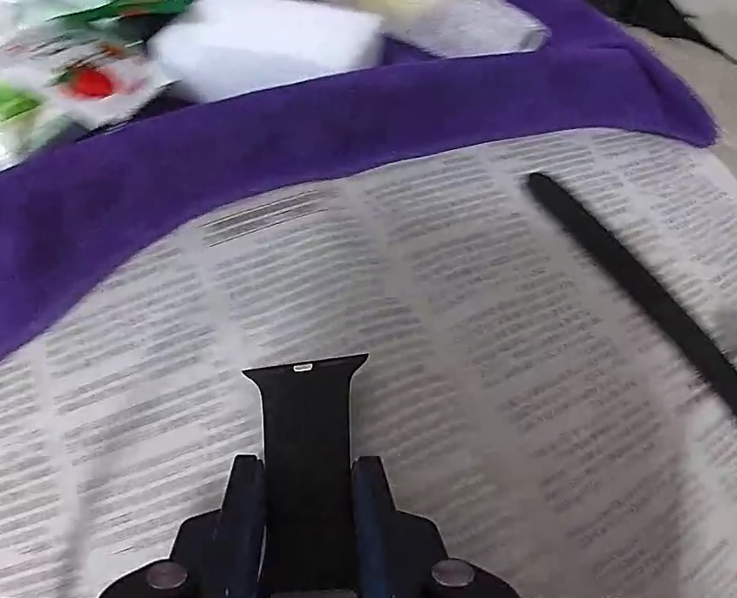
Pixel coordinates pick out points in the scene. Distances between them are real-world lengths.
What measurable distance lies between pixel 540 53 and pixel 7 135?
209mm

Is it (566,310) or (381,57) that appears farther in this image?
(381,57)

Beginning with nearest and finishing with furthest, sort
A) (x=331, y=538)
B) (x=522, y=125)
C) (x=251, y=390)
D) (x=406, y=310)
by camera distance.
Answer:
1. (x=331, y=538)
2. (x=251, y=390)
3. (x=406, y=310)
4. (x=522, y=125)

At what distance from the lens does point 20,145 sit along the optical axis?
0.535ft

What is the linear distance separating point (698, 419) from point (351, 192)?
144 millimetres

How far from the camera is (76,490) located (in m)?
0.121

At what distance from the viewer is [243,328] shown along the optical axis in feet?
0.505

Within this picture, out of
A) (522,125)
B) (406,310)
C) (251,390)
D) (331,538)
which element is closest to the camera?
(331,538)

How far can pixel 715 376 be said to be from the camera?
6.32 inches

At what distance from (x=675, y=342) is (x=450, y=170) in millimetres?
105

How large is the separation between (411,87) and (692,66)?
0.904ft

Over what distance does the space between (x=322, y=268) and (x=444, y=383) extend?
0.172ft

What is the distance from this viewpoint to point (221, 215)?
0.176 m

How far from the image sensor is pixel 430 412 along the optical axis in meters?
0.145

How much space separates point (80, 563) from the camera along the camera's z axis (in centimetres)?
11.0

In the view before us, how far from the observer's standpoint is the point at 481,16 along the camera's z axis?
227mm

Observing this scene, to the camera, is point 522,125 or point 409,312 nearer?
point 409,312

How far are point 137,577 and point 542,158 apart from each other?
0.208m

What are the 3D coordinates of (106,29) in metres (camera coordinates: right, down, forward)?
(-0.103, -0.114, 0.181)

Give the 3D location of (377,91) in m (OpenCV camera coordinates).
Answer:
(0.004, -0.071, 0.173)

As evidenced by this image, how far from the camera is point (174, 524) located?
12.0cm

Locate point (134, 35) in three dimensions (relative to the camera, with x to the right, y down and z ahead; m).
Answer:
(-0.092, -0.111, 0.186)

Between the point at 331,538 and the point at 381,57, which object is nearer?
the point at 331,538
